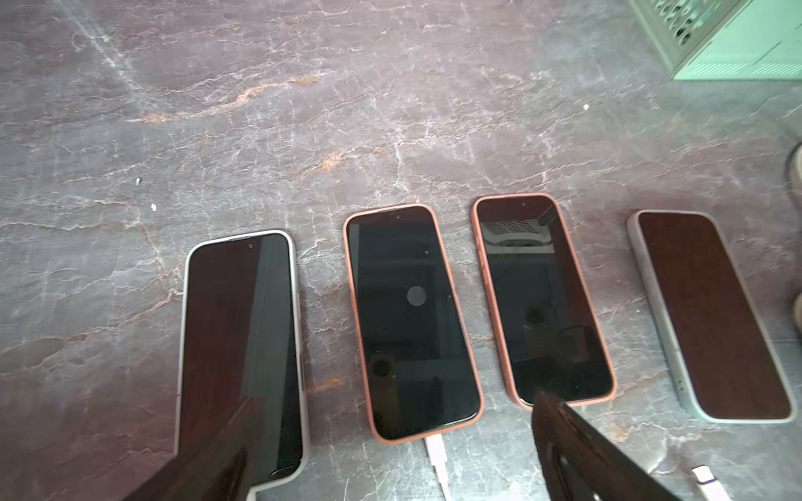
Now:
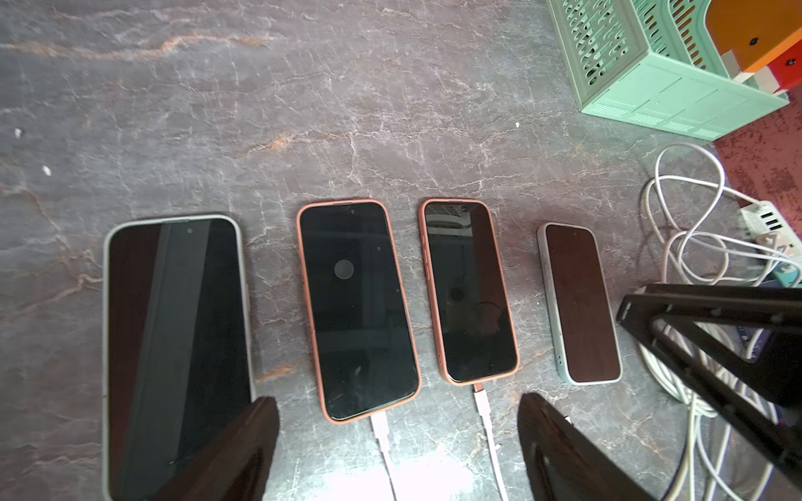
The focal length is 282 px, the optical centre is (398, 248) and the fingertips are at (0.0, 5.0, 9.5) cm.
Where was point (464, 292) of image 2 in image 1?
[544, 314]
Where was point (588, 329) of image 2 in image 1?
[722, 344]
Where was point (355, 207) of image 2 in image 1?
[400, 213]
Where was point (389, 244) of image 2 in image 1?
[437, 247]
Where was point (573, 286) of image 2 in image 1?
[689, 286]
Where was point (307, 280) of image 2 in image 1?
[353, 288]
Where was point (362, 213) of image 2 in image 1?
[409, 219]
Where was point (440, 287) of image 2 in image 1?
[500, 292]
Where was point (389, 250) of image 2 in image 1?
[438, 254]
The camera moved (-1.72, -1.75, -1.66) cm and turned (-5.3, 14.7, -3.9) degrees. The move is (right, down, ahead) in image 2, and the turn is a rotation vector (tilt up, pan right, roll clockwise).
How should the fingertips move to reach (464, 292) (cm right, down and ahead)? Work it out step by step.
In image 1: (544, 314)
Lens distortion: small
With the camera's turn undone = (544, 314) rotated by (5.3, -14.7, 3.9) degrees = (456, 289)
Disparity in x = 456 − 464 = -8 px, too small to triangulate
Depth ≈ 24.9 cm
Right of the camera ≈ 5.9 cm
Down from the camera ≈ 3.7 cm
Offset = (right, down, depth) − fingertips = (5.9, 3.7, 24.9) − (0.0, 5.0, 9.5) = (5.9, -1.3, 15.4) cm
Would closing now pinch that exact spot? no
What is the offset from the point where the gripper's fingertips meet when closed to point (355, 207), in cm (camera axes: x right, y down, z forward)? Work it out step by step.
In image 1: (400, 213)
Lens distortion: small
With the camera's turn undone = (400, 213) rotated by (5.3, -14.7, 3.9) degrees = (329, 182)
Disparity in x = 329 − 355 = -26 px
Pixels from centre = 329 − 398 = -69 px
Depth = (focal length × move right − pixels from centre × move ahead) ÷ disparity = (282 × (-1.72) − (-69) × (-1.66)) ÷ (-26) = (-485.04 − 114.54) ÷ (-26) = -599.58 ÷ (-26) = 23.1 cm
Right of the camera ≈ -3.5 cm
Down from the camera ≈ -3.1 cm
Offset = (right, down, depth) − fingertips = (-3.5, -3.1, 23.1) − (0.0, 5.0, 9.5) = (-3.5, -8.1, 13.6) cm
Would closing now pinch that exact spot? no
